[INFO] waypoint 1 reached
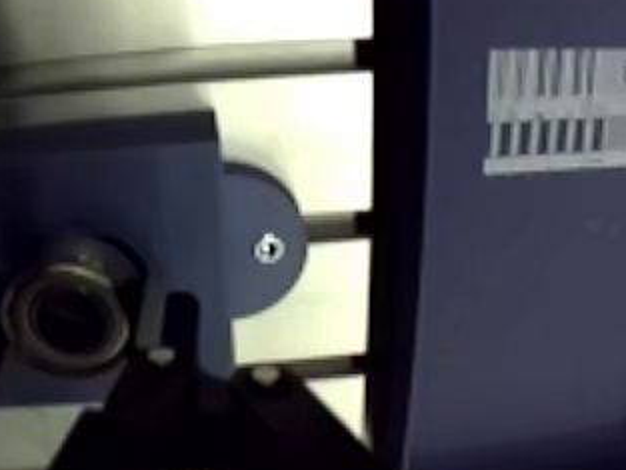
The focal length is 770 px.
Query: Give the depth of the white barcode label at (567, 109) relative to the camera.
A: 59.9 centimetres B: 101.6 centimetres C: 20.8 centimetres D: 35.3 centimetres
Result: C
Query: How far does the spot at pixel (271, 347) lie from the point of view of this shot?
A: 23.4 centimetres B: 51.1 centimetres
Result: A
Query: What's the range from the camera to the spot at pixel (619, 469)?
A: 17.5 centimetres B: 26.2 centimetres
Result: B
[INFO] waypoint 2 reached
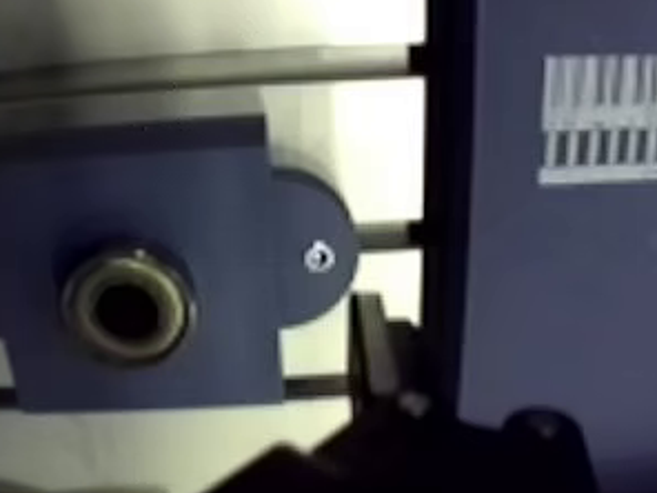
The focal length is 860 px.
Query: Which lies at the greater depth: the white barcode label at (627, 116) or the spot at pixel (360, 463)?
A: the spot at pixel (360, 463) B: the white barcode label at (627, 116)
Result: B
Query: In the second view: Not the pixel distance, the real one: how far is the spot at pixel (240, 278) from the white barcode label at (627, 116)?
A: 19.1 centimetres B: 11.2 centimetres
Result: B
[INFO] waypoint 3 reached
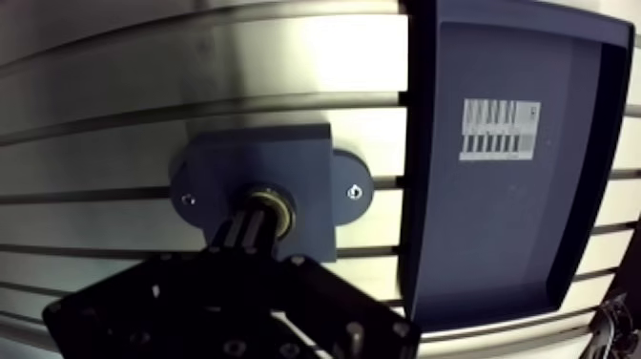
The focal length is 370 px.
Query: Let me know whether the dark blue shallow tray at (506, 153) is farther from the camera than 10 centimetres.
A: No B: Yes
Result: B
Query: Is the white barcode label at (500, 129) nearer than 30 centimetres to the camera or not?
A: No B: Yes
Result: B
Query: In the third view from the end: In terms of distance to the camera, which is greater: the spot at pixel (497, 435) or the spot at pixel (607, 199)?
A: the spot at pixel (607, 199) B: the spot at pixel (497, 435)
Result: B
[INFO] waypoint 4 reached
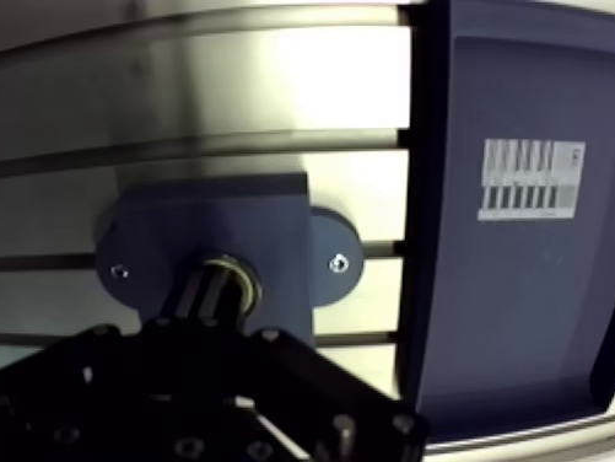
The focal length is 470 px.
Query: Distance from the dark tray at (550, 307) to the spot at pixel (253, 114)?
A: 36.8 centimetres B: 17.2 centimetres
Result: B
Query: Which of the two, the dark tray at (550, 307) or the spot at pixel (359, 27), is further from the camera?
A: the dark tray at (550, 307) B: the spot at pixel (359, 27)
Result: A
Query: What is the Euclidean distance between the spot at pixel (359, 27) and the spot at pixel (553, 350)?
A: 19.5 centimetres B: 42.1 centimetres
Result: A
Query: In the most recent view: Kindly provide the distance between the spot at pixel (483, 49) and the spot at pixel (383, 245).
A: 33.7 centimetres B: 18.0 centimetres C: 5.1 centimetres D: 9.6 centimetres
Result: D
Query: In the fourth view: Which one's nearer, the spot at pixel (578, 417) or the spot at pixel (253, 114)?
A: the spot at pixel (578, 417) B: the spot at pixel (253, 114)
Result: B
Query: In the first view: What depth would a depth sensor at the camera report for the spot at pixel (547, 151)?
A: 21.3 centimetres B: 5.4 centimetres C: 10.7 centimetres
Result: A
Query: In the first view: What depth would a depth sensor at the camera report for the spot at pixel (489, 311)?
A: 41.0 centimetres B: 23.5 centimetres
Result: B
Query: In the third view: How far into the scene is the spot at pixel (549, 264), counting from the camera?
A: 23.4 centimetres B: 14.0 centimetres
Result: A
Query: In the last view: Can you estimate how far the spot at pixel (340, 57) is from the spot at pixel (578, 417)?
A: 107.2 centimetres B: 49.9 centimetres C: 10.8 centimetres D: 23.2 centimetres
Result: D
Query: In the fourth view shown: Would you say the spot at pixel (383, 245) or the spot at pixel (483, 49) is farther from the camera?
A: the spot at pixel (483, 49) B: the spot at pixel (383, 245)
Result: B
